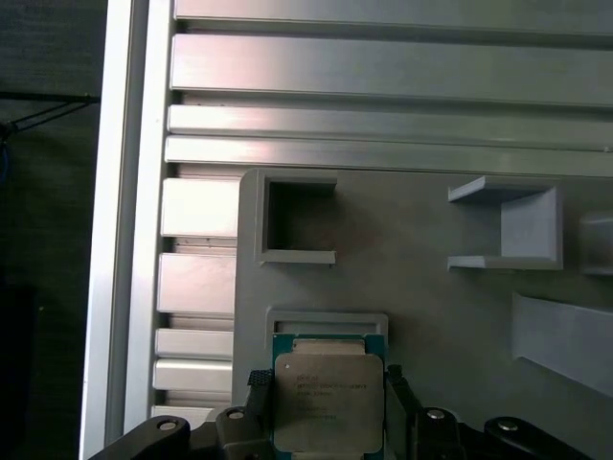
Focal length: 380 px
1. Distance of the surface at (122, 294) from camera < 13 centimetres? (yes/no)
No.
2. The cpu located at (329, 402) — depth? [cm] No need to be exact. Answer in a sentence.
The z-distance from the camera to the cpu located at (329, 402) is 15 centimetres.
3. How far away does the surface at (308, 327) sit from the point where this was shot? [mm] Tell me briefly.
The depth of the surface at (308, 327) is 187 millimetres.
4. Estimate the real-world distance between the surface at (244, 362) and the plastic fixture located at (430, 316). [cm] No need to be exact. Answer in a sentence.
The estimated distance from the plastic fixture located at (430, 316) to the surface at (244, 362) is 10 centimetres.
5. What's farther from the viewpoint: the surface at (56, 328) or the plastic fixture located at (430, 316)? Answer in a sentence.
As for the surface at (56, 328) and the plastic fixture located at (430, 316), the farther away is the surface at (56, 328).
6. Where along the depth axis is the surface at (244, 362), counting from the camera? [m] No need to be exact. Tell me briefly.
The surface at (244, 362) sits 0.19 metres from the camera.
